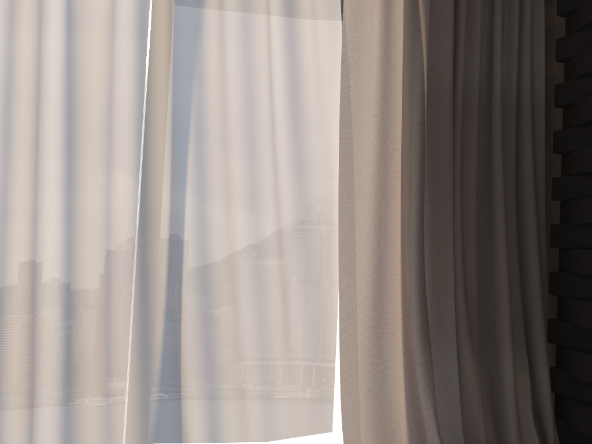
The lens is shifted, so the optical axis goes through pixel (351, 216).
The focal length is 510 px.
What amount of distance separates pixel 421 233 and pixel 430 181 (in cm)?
24

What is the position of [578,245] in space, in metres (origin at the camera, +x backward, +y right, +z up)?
(-2.04, 0.91, -0.12)

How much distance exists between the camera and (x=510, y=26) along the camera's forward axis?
2232mm

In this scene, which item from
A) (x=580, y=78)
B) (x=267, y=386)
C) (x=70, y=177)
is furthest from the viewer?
(x=580, y=78)

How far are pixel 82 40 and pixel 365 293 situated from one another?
121cm

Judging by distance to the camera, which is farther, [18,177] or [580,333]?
[580,333]

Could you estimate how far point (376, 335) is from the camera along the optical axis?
6.11 feet

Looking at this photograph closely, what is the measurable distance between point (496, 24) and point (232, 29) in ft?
3.65

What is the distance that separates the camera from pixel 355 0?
6.14ft

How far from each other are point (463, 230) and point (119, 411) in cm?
137

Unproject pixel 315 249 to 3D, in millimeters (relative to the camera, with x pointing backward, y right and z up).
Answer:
(-1814, -131, -116)

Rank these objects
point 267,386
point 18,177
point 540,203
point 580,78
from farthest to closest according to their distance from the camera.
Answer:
point 540,203 → point 580,78 → point 267,386 → point 18,177

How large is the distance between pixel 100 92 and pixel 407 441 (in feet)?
5.12

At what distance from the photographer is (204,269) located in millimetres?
1638

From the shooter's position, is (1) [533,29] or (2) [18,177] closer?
(2) [18,177]

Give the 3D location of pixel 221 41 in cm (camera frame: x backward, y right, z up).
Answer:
(-166, -43, 57)

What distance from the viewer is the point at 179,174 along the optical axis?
1634mm

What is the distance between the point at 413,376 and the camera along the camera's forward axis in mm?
1910

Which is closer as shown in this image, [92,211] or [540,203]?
[92,211]

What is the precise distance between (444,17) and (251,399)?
161 cm

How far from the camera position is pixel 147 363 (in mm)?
1537

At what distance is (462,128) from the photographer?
2.10 metres

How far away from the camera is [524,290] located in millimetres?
2155
